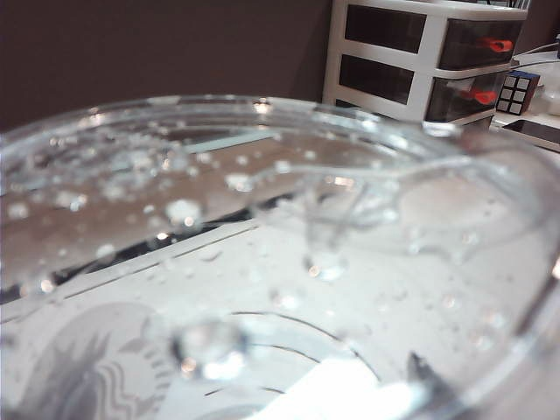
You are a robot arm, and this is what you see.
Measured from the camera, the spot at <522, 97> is 62.5 cm away.
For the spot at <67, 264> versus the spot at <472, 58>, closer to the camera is the spot at <67, 264>.
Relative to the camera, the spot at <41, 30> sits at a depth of 28.6 cm.
